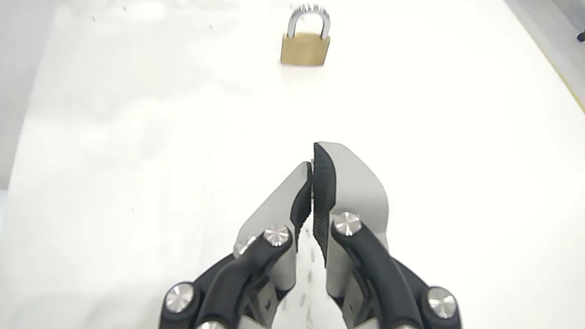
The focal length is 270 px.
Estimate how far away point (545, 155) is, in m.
0.264
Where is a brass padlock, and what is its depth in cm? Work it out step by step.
Location: (299, 48)
Endpoints: (303, 65), (309, 4)
Size in pixels = sqrt((309 - 303)^2 + (65 - 4)^2) = 61 px
Actual size: about 5.6 cm
Distance = focal length * actual size / size in pixels = 270 * 5.6 / 61 = 24.8 cm
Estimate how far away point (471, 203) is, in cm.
22.6
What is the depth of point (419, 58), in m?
0.303
